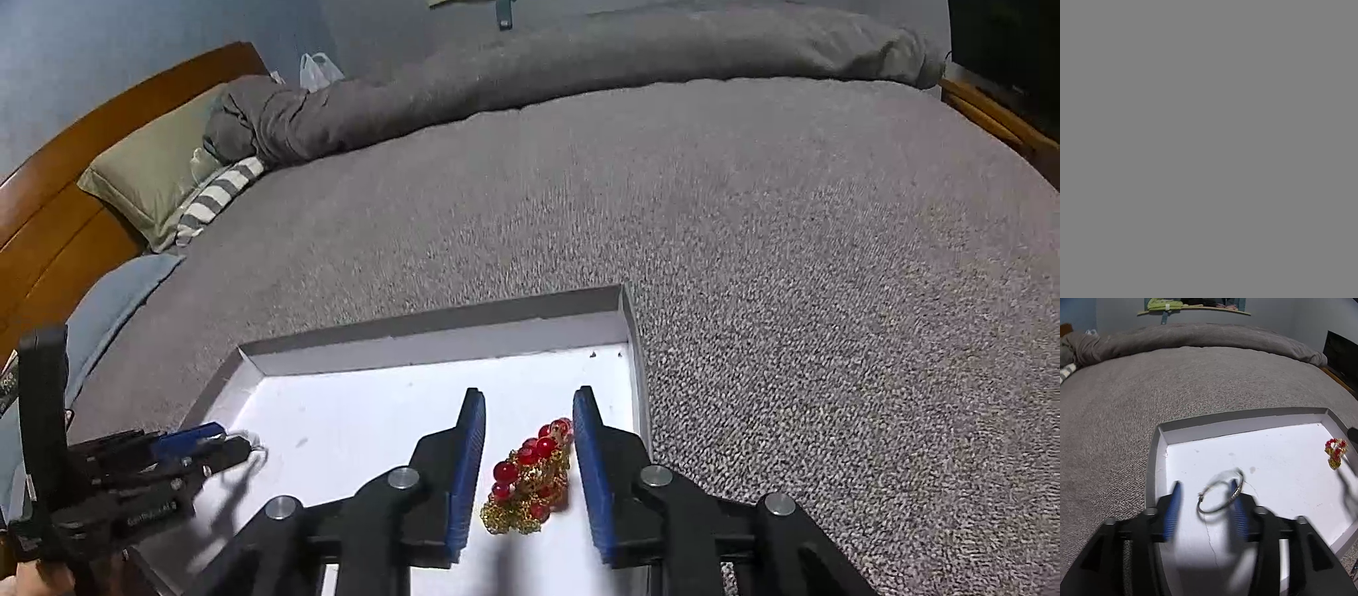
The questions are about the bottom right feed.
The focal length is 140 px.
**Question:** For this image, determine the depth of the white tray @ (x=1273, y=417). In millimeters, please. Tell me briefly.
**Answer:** In this image, the depth of the white tray @ (x=1273, y=417) is roughly 180 millimeters.

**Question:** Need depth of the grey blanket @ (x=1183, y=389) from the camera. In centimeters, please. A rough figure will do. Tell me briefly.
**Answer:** The range from the camera to the grey blanket @ (x=1183, y=389) is 26 centimeters.

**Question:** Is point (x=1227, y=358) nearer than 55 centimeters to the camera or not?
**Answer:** Yes

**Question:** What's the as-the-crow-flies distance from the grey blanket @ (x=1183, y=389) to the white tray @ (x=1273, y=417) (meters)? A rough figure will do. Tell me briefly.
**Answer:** The straight-line distance between the grey blanket @ (x=1183, y=389) and the white tray @ (x=1273, y=417) is 0.18 meters.

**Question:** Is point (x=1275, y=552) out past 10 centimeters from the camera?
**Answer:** No

